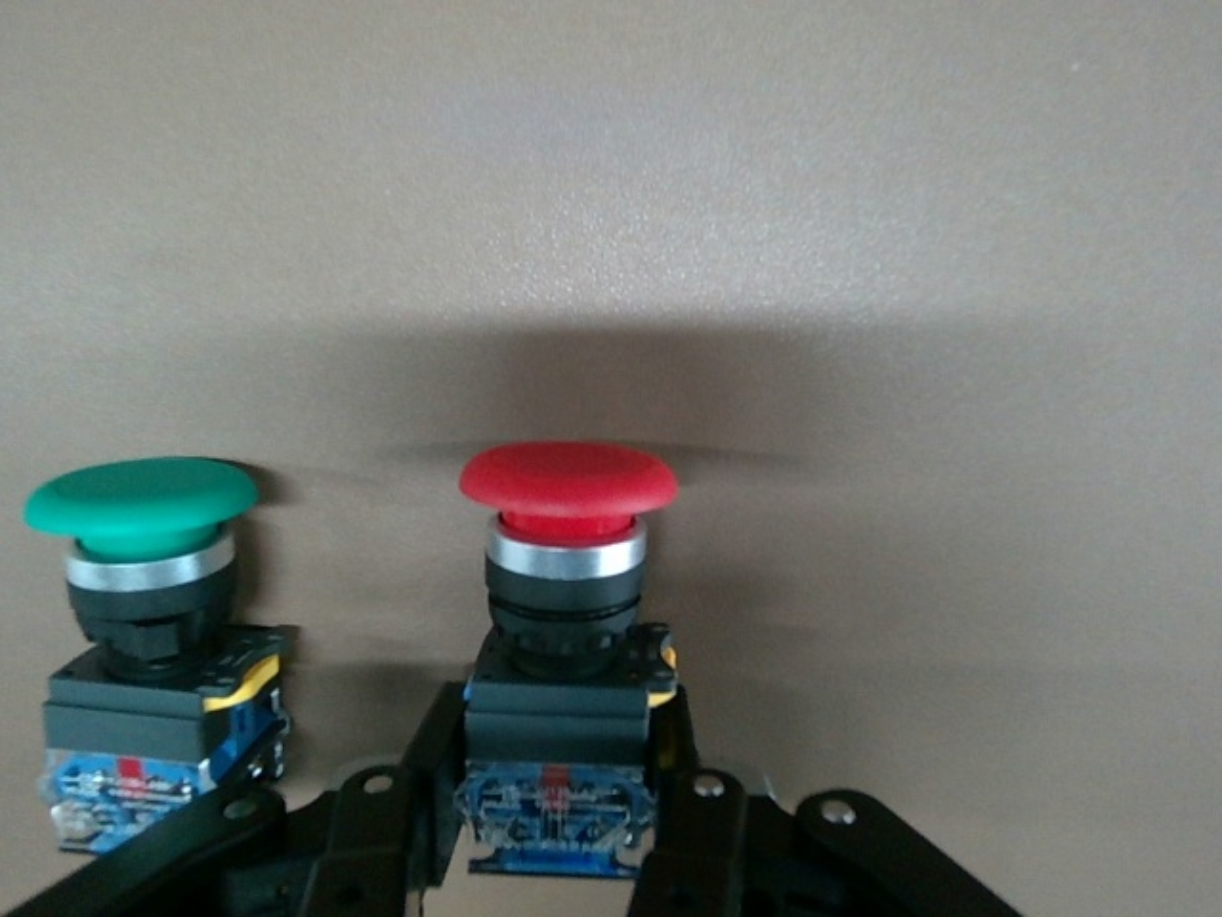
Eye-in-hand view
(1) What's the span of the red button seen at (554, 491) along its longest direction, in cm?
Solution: 3.8
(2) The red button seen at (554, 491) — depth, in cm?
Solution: 12.6
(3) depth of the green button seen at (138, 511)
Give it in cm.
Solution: 13.3
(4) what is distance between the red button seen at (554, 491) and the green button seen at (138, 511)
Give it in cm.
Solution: 7.7
